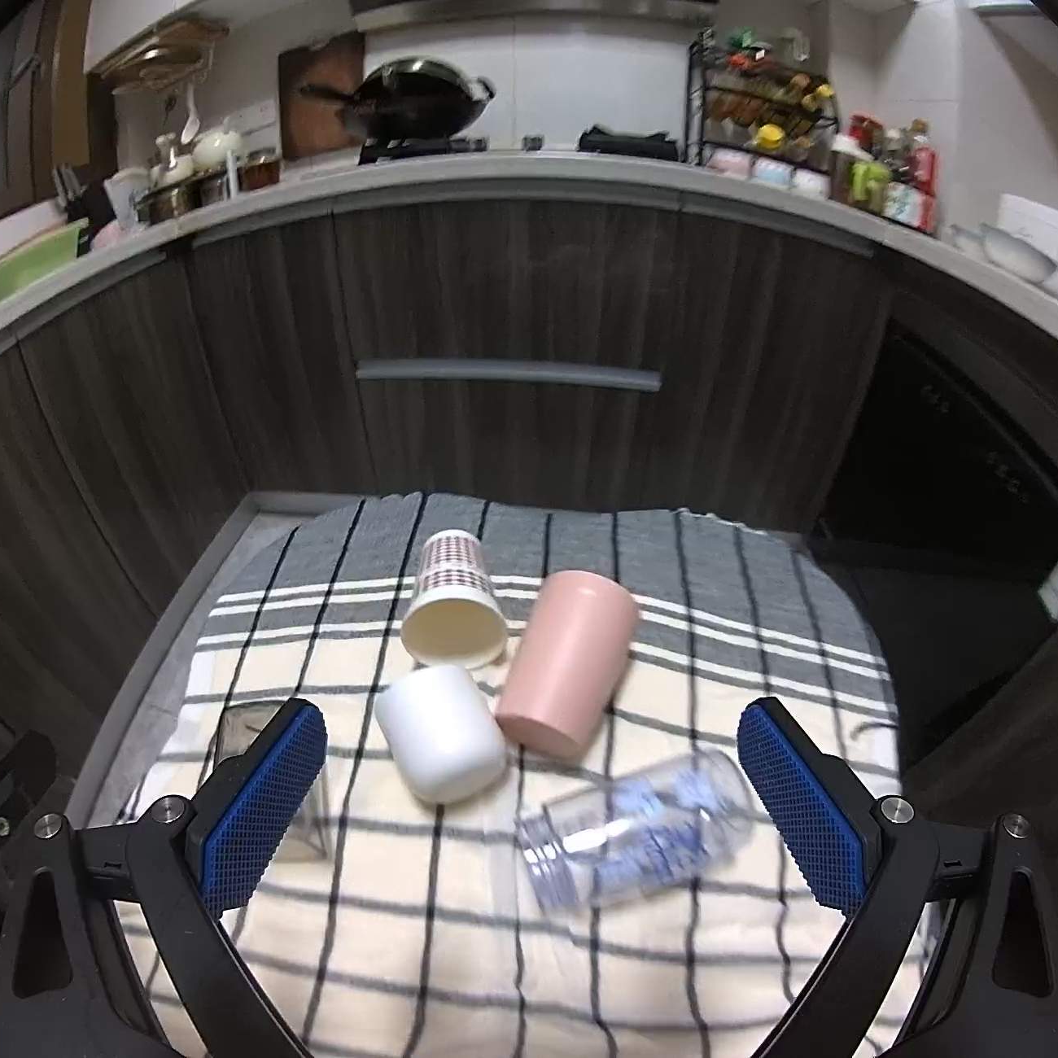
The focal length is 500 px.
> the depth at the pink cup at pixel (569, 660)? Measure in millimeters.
around 300 mm
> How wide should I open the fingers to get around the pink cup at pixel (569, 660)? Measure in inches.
around 3 in
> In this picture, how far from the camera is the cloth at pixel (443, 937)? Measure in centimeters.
around 22 cm
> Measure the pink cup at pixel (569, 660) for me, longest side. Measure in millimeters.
around 121 mm
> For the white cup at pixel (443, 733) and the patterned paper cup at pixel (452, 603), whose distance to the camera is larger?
the patterned paper cup
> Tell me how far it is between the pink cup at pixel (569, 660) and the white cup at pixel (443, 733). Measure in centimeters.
around 9 cm
